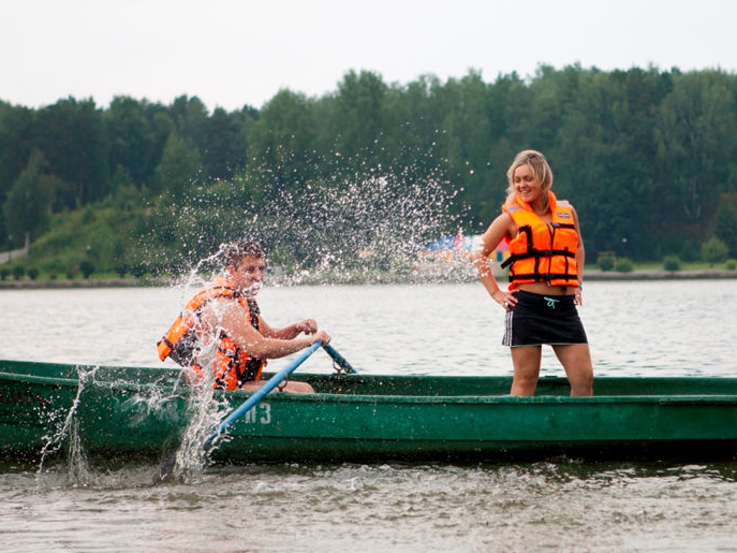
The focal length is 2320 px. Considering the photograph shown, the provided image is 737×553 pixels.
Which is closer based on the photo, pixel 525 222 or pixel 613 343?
pixel 525 222

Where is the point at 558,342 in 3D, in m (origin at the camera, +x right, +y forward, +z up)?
(1.19, 14.55, -0.41)

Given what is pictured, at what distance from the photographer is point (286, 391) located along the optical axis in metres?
16.3

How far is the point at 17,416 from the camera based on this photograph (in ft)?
53.3

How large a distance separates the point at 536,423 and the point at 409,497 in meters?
1.53

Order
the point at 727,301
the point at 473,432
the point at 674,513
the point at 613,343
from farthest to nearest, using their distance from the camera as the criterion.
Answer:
the point at 727,301 → the point at 613,343 → the point at 473,432 → the point at 674,513

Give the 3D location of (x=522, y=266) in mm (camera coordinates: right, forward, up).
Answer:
(959, 14424, 60)

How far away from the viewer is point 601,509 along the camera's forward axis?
13.0 meters

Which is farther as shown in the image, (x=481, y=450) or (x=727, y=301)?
(x=727, y=301)

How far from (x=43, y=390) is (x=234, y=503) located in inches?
96.3

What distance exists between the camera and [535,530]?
1209 cm

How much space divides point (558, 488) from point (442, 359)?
19.7 meters

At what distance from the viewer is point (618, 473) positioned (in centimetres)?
1502

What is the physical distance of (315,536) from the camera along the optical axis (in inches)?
479

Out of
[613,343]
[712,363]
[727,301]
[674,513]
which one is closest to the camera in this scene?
[674,513]

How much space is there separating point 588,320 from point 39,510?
40649 millimetres

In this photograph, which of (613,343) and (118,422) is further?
(613,343)

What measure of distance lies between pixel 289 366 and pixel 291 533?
310 cm

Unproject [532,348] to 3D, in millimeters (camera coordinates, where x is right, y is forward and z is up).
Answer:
(1039, 14706, -455)

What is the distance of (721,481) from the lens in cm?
1441

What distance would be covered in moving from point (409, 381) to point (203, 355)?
3.19 meters

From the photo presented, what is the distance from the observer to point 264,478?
15.4 metres

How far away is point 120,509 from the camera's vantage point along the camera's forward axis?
45.1 ft
